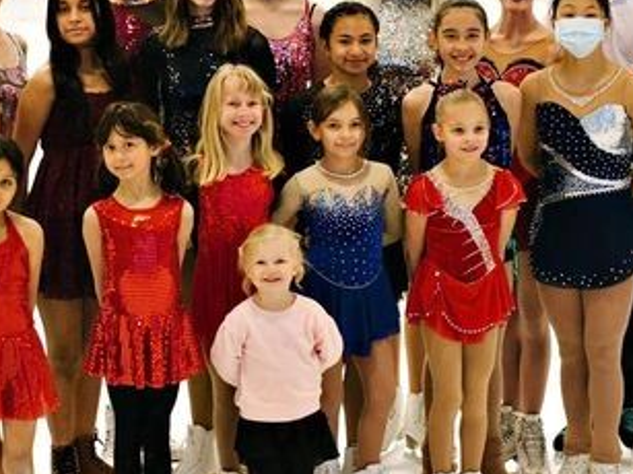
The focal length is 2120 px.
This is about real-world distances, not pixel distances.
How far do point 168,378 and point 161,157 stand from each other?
466mm

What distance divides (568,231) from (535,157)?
0.62ft

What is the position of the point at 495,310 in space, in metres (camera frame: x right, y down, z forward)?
(0.38, 0.15, 4.50)

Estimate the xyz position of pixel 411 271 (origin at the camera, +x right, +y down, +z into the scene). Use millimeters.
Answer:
(203, 73, 4568)

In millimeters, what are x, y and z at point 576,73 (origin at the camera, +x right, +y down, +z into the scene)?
(561, -354, 4613)

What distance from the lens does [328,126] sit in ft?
14.4

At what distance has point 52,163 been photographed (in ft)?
15.1

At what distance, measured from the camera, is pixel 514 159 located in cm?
472

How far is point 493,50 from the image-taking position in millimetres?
4913

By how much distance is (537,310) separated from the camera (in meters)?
4.95

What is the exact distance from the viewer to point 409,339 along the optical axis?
524cm

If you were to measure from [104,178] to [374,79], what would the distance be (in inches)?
27.8

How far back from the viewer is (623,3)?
5.20 metres

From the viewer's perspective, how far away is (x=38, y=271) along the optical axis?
13.6ft

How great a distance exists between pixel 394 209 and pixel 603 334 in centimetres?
54

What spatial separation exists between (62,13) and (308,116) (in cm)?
57

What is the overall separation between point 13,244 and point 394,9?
4.04 feet

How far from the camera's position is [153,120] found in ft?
13.8
